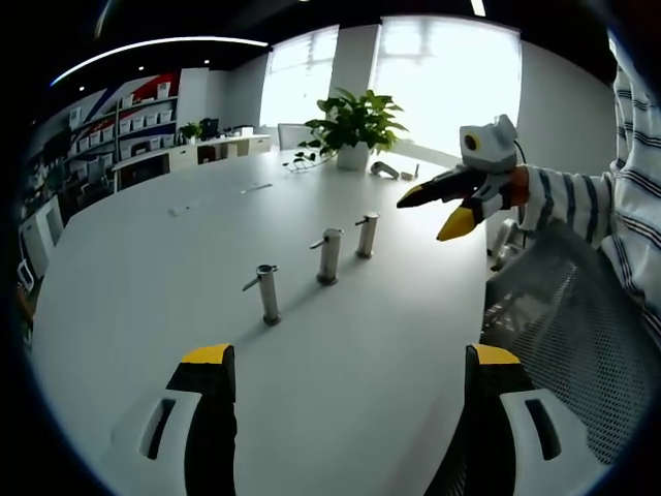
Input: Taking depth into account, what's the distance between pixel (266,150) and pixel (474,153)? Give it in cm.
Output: 333.3
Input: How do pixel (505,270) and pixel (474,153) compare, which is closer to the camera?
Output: pixel (474,153)
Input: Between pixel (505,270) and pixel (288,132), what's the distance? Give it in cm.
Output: 171.3
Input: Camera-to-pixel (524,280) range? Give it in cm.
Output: 24.0
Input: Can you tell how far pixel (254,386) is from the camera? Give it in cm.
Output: 14.2
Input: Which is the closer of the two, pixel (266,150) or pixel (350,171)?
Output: pixel (350,171)
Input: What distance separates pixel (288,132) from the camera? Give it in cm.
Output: 150.1
